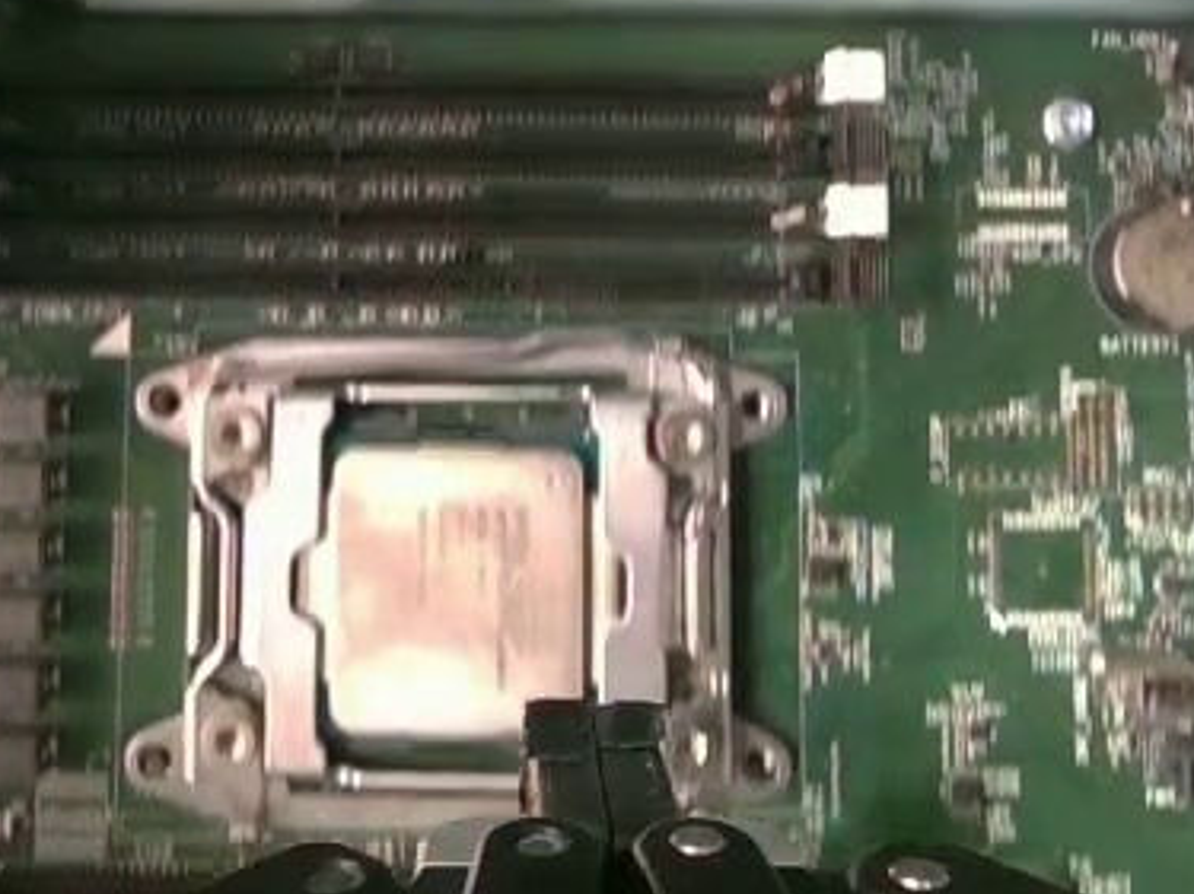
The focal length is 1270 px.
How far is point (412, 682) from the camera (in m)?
0.19
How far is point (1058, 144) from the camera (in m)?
0.21
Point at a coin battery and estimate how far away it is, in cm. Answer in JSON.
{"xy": [1163, 262], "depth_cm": 19.8}
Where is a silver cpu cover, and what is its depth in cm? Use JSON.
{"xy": [240, 593], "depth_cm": 19.4}
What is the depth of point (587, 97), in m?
0.20
